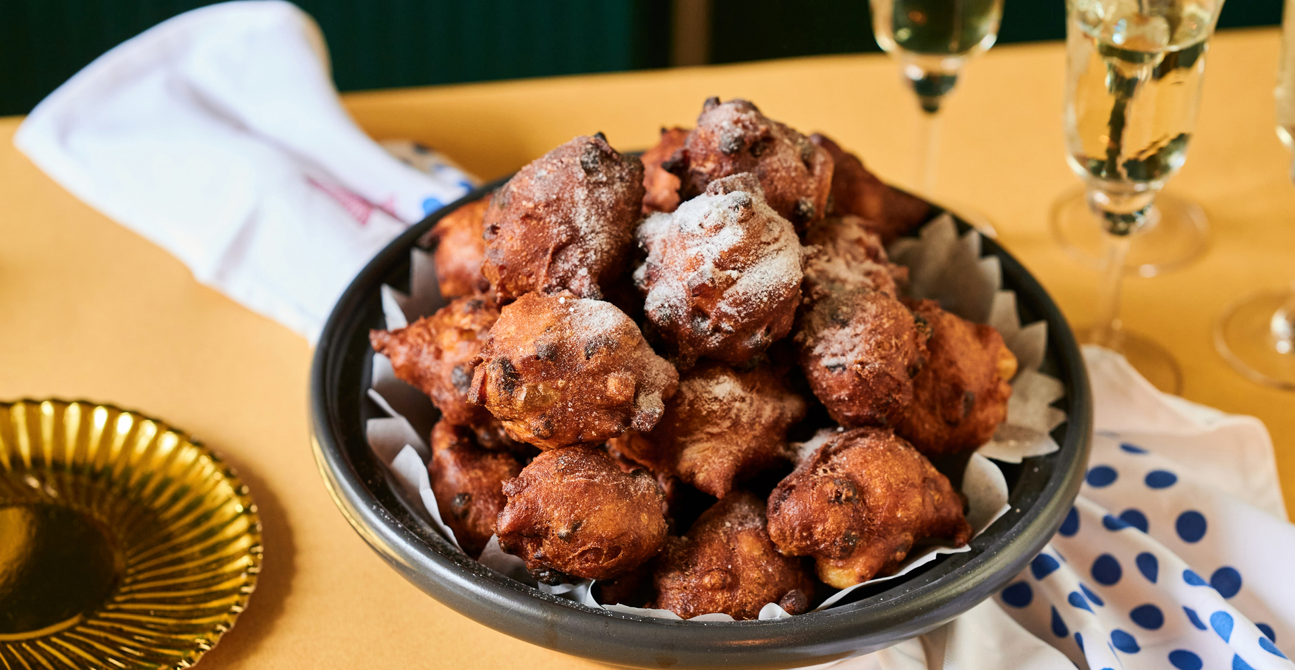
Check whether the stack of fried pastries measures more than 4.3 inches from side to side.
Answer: Yep
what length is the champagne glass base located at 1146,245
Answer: 2.8 inches
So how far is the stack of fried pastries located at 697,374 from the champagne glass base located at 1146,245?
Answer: 12.7 inches
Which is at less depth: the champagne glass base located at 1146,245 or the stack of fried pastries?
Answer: The stack of fried pastries
